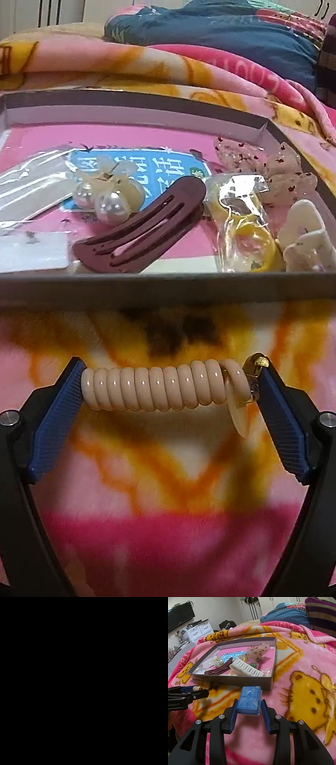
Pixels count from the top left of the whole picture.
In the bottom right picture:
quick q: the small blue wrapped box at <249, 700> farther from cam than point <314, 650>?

no

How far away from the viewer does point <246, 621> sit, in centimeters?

Depth: 267.7 centimeters.

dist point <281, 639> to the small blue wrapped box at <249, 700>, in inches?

Roughly 13.4 inches.

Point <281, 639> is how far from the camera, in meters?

It's about 0.323 meters away.

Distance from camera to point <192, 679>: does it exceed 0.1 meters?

yes

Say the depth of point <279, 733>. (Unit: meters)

It's 0.053 meters away.

